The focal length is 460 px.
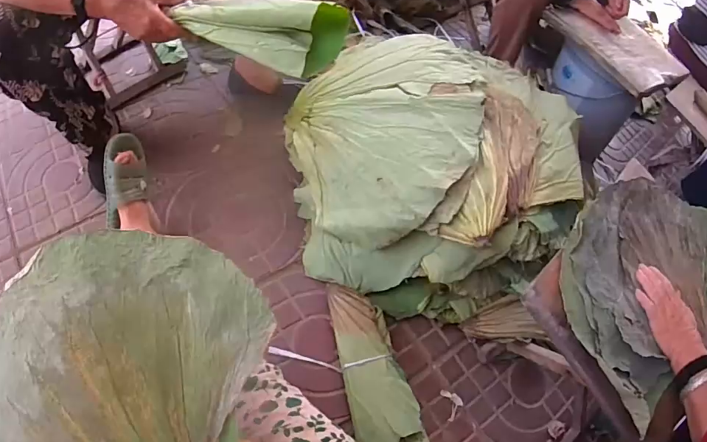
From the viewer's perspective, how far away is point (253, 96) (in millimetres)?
1182

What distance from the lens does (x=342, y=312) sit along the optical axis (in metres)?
0.82

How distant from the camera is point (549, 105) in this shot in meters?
0.94

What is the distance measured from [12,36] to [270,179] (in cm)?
63.4

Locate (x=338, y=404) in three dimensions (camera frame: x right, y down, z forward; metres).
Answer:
(-0.018, 0.330, 0.775)

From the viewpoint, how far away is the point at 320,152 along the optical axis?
0.86m

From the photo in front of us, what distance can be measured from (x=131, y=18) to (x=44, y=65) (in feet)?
0.71

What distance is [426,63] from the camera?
898 millimetres

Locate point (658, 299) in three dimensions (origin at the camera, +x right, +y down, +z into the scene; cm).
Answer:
(49.8, 11.9, 60.3)

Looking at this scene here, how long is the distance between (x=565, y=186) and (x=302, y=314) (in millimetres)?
589

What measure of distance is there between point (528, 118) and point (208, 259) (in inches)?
29.12

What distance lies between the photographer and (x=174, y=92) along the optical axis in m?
1.13

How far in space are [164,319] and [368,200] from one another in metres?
0.46

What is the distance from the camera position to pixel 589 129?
125.6 centimetres

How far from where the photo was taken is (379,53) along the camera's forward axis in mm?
960

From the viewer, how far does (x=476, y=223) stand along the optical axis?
0.76 m

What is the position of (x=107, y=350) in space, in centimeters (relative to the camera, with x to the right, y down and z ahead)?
(-22.3, 12.1, 36.3)
